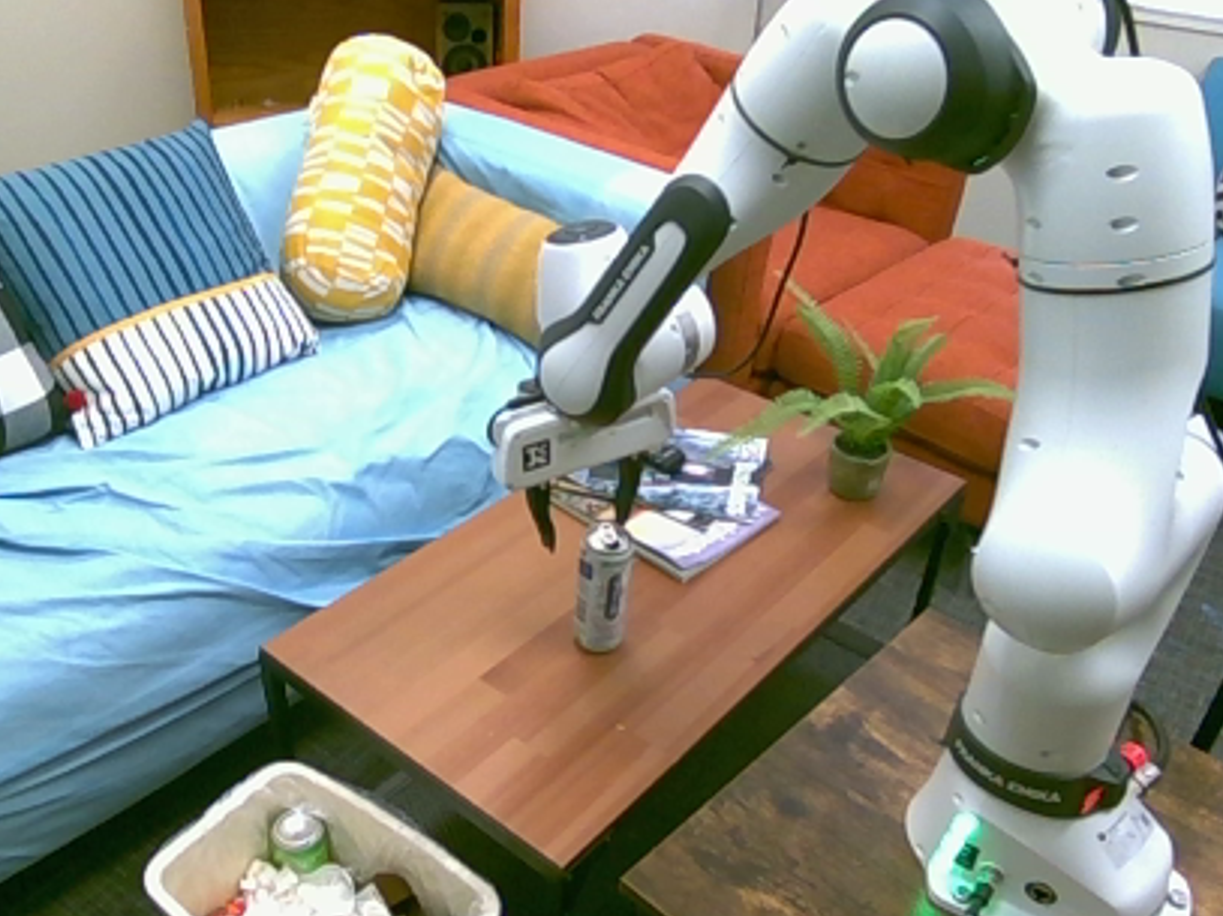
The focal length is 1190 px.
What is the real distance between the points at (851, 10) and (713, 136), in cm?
13.4
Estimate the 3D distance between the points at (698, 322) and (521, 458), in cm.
22.9
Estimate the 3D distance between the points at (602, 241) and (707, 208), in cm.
20.4
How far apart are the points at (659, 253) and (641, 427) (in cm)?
33.8
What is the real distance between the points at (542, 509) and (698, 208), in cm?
43.3
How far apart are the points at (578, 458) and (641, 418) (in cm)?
7.7
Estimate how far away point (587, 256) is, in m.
1.063
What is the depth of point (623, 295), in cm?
93.9
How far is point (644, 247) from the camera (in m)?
0.910
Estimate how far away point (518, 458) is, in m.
1.175
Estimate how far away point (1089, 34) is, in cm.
71.6
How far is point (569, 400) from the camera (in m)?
1.008
